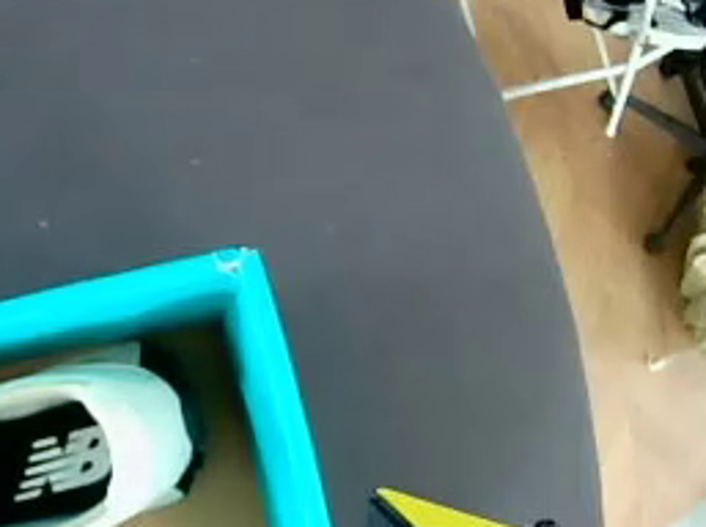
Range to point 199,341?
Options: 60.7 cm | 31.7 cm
31.7 cm
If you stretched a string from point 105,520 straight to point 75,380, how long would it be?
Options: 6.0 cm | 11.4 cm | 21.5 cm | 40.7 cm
6.0 cm
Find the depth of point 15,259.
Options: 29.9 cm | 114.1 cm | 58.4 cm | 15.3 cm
29.9 cm
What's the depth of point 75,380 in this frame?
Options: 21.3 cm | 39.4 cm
21.3 cm
